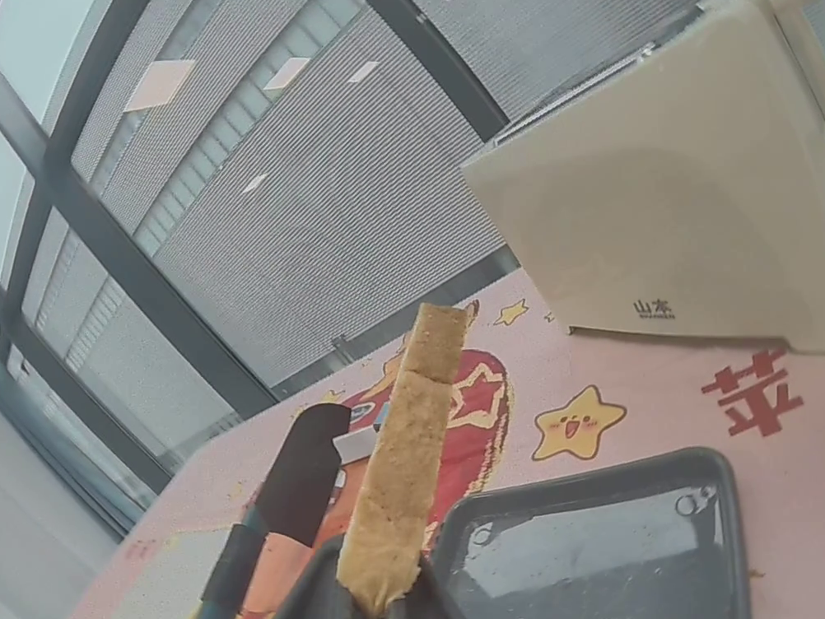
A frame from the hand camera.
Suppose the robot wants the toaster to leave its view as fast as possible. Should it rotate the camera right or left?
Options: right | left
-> left
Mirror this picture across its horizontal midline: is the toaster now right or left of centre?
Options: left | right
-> right
